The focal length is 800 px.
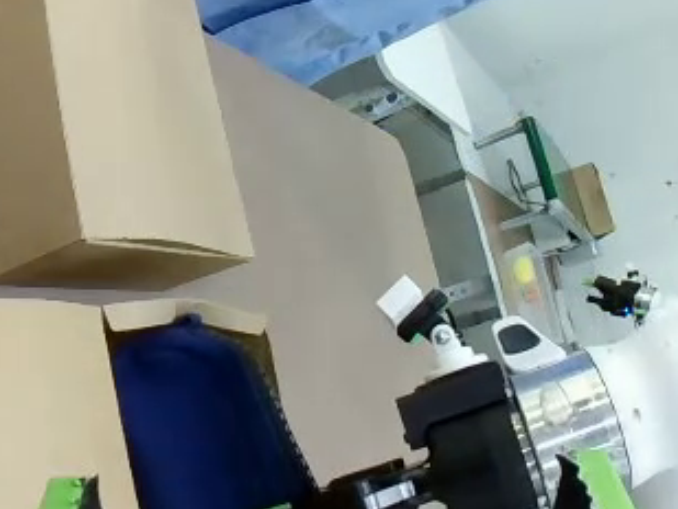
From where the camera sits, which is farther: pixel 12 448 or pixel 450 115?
pixel 450 115

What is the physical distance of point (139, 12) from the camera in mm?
517

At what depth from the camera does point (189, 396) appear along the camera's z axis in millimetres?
468

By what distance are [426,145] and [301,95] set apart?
5.639ft

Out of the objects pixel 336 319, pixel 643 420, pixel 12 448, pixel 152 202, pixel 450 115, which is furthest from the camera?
pixel 450 115

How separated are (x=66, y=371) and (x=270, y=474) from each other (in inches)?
6.04

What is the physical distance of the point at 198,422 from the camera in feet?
1.529

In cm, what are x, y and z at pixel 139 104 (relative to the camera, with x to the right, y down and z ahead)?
(-12.6, -9.6, 48.7)

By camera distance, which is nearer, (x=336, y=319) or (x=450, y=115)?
(x=336, y=319)

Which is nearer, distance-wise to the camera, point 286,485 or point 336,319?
point 286,485

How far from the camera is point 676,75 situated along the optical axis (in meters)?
3.237

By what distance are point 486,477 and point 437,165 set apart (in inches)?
89.45

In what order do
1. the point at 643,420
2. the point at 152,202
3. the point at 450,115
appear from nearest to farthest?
1. the point at 643,420
2. the point at 152,202
3. the point at 450,115

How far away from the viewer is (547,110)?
3.474 metres

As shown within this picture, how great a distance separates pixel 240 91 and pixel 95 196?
425 mm

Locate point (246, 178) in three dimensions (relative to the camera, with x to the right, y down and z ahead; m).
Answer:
(-0.090, -0.075, 0.779)

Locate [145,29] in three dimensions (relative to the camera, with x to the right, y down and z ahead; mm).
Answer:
(-131, -156, 522)

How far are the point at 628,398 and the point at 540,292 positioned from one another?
1866mm

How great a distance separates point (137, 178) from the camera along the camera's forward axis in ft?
1.519

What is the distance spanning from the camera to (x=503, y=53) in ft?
11.155

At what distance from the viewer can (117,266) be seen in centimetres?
49.4

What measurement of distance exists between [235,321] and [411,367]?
0.531 meters

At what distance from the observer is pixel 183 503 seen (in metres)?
0.449
